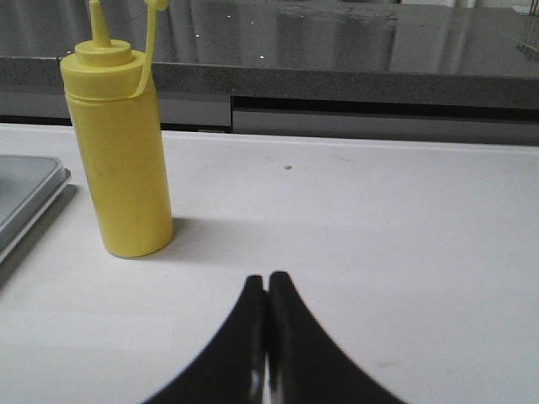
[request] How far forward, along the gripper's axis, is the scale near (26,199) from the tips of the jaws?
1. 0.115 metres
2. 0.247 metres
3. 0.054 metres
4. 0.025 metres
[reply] 2
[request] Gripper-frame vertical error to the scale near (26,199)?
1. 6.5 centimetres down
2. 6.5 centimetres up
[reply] 1
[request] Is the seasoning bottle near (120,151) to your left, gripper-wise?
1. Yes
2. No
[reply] 1
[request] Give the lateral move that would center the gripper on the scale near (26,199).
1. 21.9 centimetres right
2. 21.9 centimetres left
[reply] 2
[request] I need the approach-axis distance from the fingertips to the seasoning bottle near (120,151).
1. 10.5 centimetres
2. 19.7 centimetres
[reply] 2
